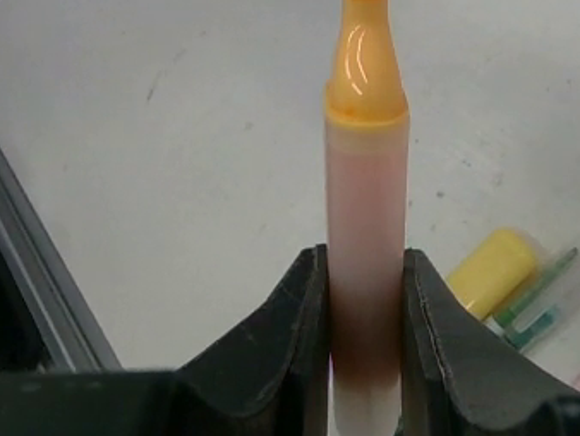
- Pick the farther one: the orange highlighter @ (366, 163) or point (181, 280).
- Point (181, 280)
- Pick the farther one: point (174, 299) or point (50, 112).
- Point (50, 112)
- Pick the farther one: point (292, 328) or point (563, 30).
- Point (563, 30)
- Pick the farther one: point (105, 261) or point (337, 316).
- Point (105, 261)
